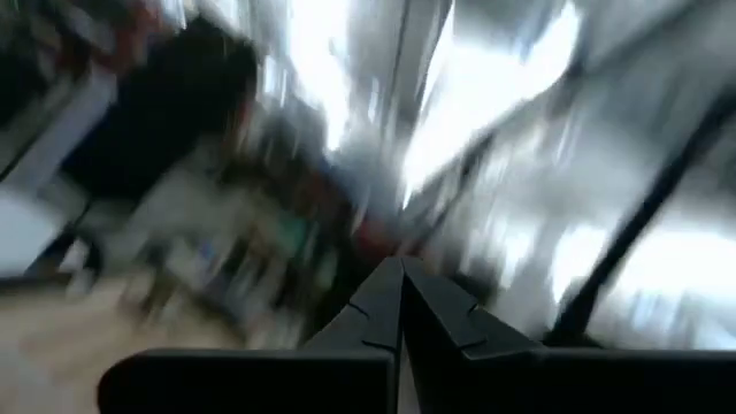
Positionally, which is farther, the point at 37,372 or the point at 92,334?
the point at 92,334

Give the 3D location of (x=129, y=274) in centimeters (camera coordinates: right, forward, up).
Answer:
(-42.6, 65.3, -11.4)

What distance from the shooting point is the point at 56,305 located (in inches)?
18.91

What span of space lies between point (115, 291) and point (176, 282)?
5.94 inches

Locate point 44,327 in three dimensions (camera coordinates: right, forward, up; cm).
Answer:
(-39.0, 44.1, -14.0)

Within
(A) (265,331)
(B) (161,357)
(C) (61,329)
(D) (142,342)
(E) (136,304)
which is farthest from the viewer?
(A) (265,331)

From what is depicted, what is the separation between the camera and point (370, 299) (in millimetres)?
78

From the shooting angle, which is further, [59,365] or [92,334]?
[92,334]

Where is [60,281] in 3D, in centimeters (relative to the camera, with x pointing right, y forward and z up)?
(-44.1, 52.3, -10.1)

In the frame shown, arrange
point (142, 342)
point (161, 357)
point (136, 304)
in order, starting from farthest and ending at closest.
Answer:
point (136, 304), point (142, 342), point (161, 357)

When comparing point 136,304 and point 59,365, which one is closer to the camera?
point 59,365

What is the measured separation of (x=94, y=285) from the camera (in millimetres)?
564

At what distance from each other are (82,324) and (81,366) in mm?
75

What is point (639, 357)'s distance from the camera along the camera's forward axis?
35mm

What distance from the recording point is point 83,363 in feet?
1.42

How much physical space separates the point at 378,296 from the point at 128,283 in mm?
695

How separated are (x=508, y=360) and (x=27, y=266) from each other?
2.189ft

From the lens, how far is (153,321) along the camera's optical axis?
58.7 cm

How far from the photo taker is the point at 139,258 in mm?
719

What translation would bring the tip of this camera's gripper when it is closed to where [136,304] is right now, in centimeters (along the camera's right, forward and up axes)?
(-38.7, 48.5, -13.3)

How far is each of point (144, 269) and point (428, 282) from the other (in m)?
0.76

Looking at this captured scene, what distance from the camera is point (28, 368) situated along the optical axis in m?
0.39

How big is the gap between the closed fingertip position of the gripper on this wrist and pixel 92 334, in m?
0.55

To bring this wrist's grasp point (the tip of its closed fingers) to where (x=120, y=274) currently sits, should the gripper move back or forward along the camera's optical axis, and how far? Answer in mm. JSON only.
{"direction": "forward", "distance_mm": 525}

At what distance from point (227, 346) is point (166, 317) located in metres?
0.12

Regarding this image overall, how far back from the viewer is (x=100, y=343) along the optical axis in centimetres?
47.7
